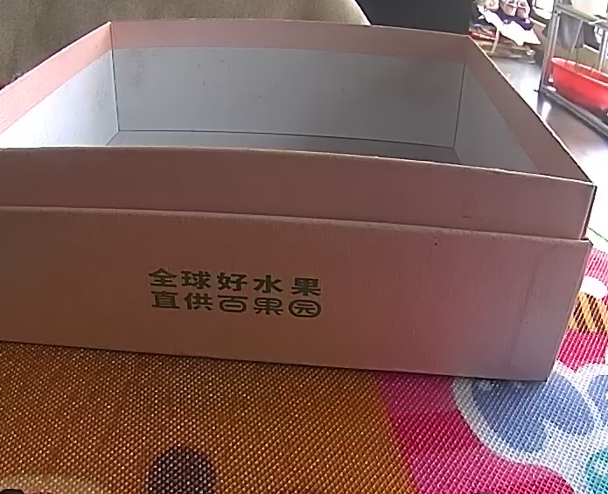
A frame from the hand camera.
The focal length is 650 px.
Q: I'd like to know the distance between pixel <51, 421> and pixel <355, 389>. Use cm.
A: As the crow flies, pixel <51, 421> to pixel <355, 389> is 9.1cm.
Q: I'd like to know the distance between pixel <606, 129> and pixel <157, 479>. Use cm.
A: As the crow flies, pixel <606, 129> to pixel <157, 479> is 241.1cm.
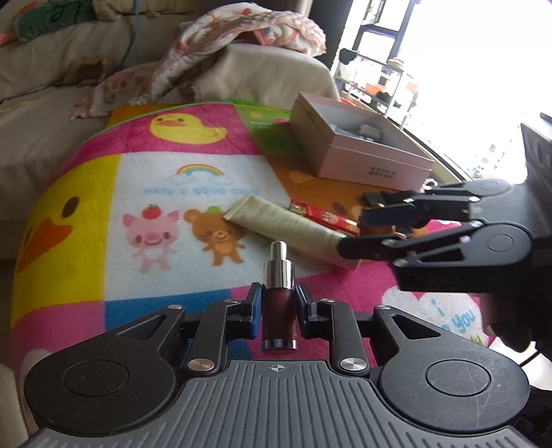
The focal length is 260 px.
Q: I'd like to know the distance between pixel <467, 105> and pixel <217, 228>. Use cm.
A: As the crow flies, pixel <467, 105> to pixel <217, 228> is 260.0cm.
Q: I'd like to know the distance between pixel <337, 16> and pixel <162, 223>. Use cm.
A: As the crow flies, pixel <337, 16> to pixel <162, 223> is 122.6cm.
